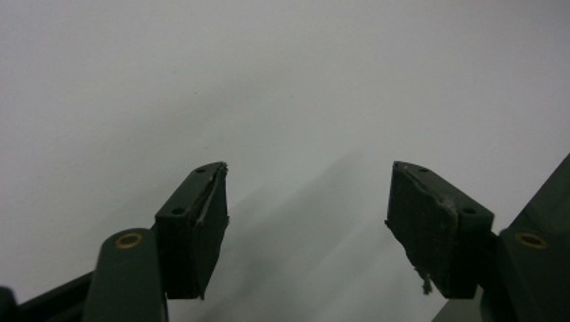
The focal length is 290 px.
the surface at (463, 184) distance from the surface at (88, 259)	20.9 centimeters.
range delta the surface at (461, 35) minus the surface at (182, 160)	6.8 centimeters.
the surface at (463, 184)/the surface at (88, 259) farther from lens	The surface at (463, 184).
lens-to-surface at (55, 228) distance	13.8 centimeters.
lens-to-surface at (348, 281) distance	15.2 centimeters.
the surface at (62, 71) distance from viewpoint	16.2 centimeters.
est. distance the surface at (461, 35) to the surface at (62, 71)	27.2 centimeters.
